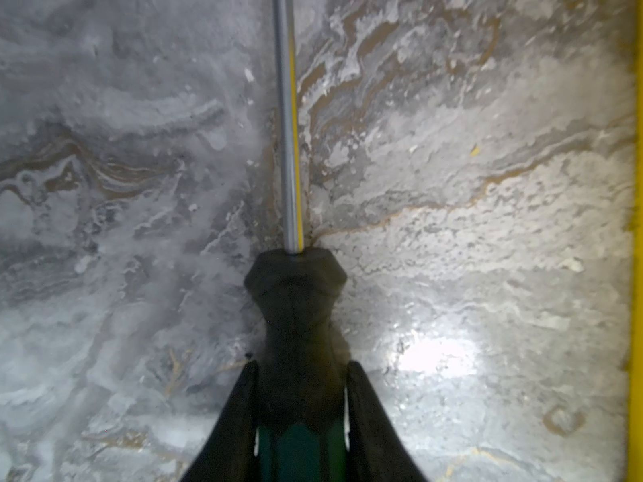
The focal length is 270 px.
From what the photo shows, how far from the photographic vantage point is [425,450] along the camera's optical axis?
10.5cm

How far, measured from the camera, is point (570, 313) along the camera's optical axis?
0.098m

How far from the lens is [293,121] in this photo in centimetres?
8.5

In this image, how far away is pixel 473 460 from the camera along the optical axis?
4.19 inches

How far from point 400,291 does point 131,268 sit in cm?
9.5

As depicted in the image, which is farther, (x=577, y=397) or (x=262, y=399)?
(x=577, y=397)

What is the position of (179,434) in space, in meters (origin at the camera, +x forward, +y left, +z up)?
(0.103, 0.055, -0.069)

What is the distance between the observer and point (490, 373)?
101 millimetres

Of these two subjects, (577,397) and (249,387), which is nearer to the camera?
(249,387)

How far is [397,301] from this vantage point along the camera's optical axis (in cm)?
9.6

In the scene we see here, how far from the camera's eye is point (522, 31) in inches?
3.29

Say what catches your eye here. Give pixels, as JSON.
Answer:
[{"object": "screwdriver", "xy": [293, 300]}]

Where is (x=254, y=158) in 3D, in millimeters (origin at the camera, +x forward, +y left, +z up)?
(88, 23, 26)

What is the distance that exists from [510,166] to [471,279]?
0.120 feet

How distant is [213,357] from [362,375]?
5.4 centimetres

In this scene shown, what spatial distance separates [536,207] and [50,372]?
0.182 metres

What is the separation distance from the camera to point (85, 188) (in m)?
0.088
